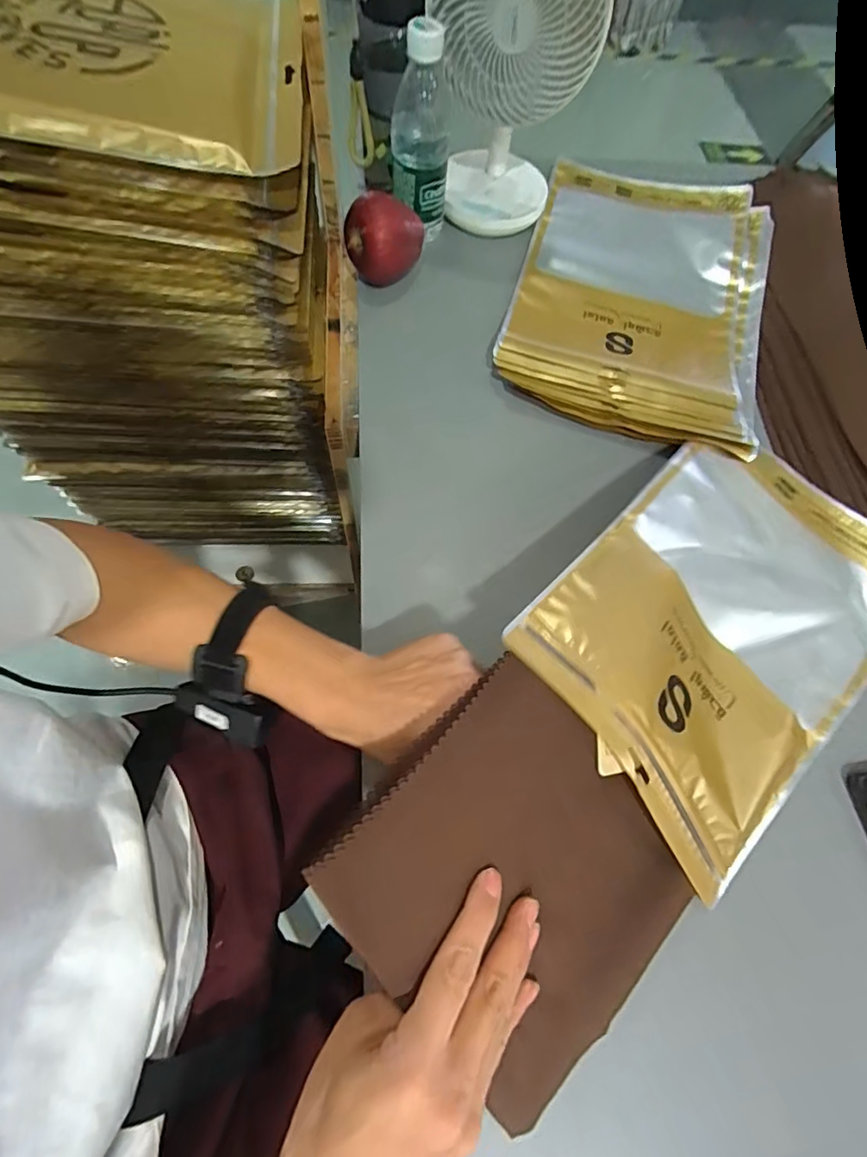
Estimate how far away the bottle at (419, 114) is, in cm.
51.2
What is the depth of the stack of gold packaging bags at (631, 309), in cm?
56.1
